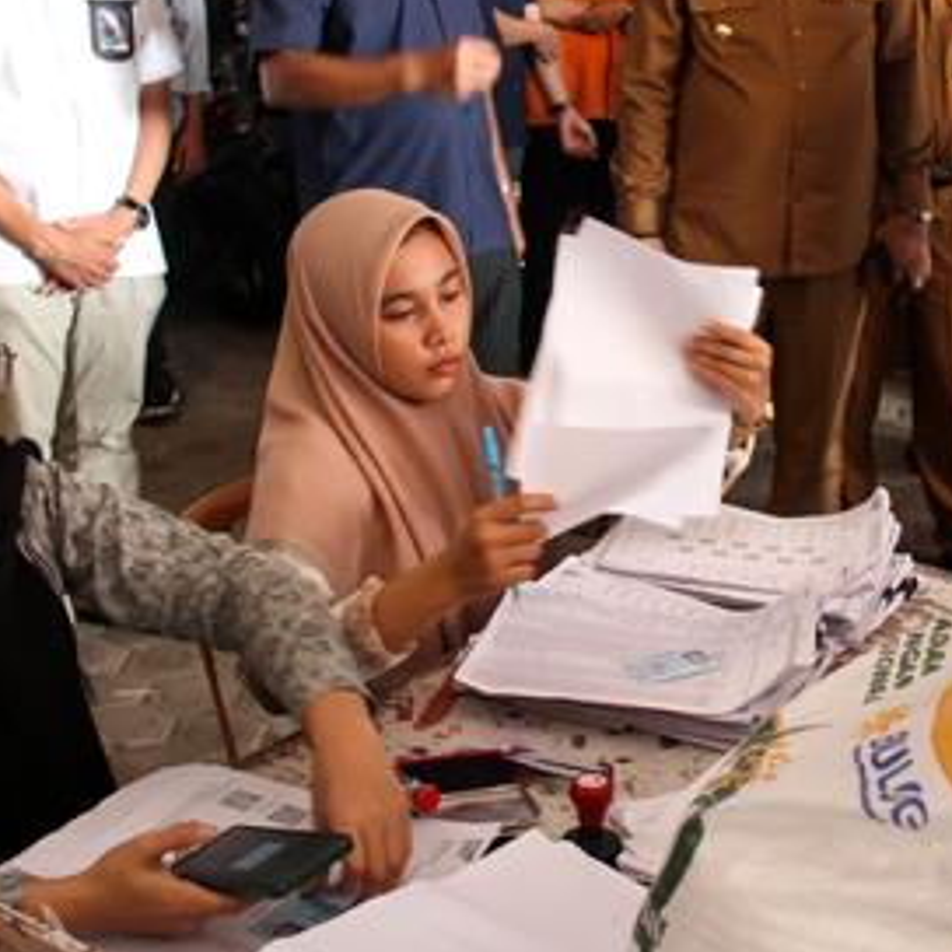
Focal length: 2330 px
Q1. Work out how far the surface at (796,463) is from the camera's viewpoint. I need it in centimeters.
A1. 409.1

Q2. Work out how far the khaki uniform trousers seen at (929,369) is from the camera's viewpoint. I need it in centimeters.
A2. 432.4

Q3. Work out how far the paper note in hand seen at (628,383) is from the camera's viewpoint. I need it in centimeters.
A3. 240.9

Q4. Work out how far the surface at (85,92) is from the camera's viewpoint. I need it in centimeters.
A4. 339.6

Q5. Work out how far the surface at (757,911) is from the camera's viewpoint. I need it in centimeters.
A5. 140.9

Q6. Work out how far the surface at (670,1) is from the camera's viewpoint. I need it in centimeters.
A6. 382.4

